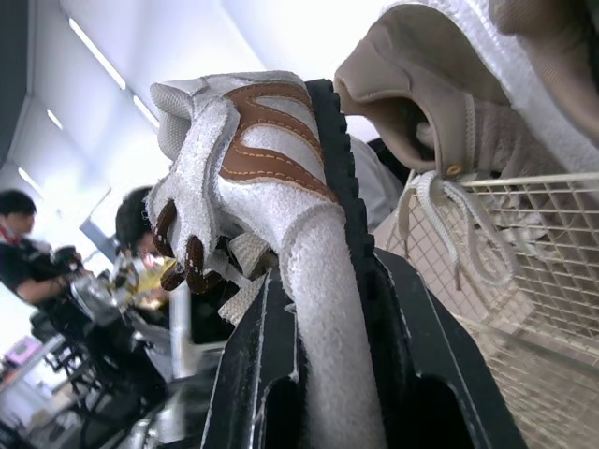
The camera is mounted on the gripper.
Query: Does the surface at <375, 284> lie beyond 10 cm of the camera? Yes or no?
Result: no
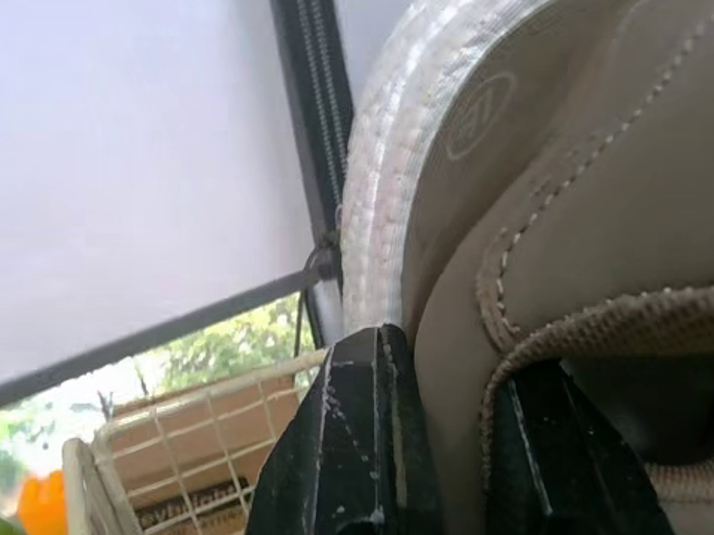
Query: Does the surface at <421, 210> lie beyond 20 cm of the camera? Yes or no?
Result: no
